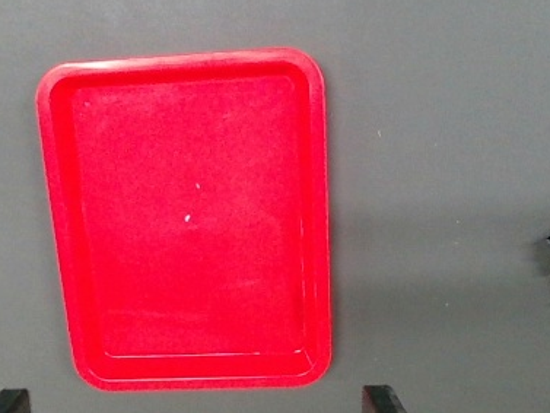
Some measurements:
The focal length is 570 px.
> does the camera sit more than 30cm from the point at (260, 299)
yes
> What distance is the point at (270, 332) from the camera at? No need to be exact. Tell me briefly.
It's about 59cm away.
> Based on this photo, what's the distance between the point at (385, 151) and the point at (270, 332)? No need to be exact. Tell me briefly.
Looks like 22cm.
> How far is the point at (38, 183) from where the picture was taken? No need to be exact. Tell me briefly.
It's roughly 55cm from the lens.
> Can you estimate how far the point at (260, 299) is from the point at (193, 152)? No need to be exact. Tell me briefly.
Somewhere around 17cm.
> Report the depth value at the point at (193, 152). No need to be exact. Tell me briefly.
It's 55cm away.
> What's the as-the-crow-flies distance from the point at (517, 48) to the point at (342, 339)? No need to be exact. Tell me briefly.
Straight line: 33cm.
